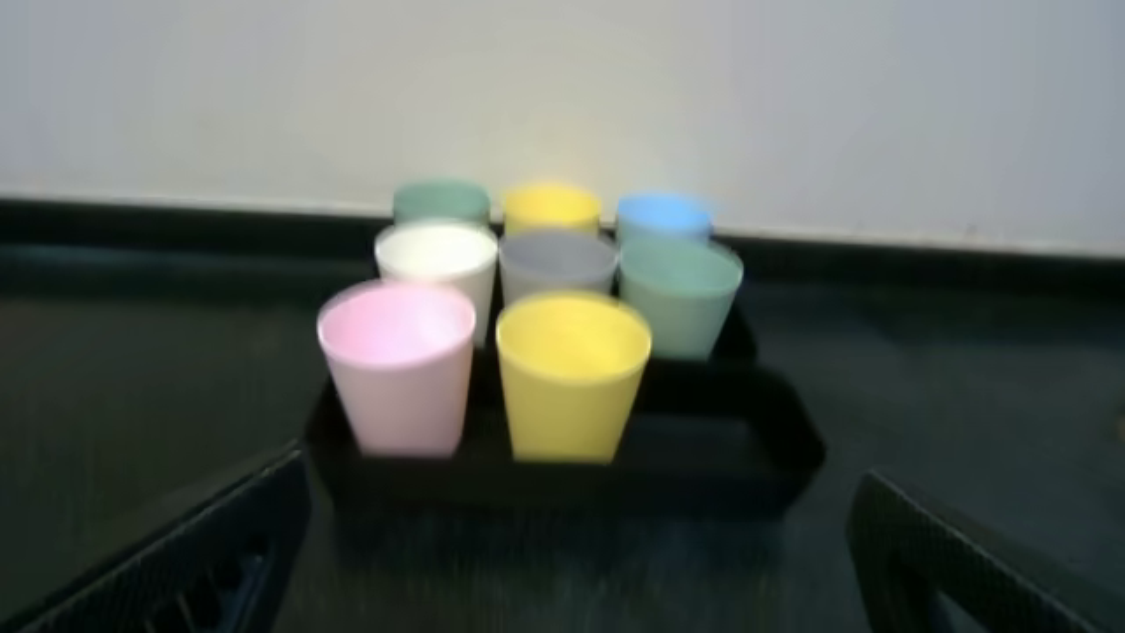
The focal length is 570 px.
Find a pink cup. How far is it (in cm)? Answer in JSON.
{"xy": [396, 326], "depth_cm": 30.0}
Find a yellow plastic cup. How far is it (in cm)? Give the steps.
Pixel: (572, 334)
Edge pixels: (573, 292), (573, 459)
Span in pixels = 459 - 292 = 167 px
True span ≈ 8.8 cm
Distance = focal length * true span / span in pixels = 570 * 8.8 / 167 = 30.0 cm
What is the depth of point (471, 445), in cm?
32.6
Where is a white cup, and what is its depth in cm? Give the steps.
Pixel: (431, 252)
Edge pixels: (380, 271), (493, 286)
Span in pixels = sqrt((493 - 380)^2 + (286 - 271)^2) = 114 px
True span ≈ 7.0 cm
Distance = focal length * true span / span in pixels = 570 * 7.0 / 114 = 35.0 cm
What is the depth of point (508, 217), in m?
0.406
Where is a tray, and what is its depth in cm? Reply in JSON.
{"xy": [735, 472], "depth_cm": 26.9}
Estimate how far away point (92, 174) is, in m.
0.463
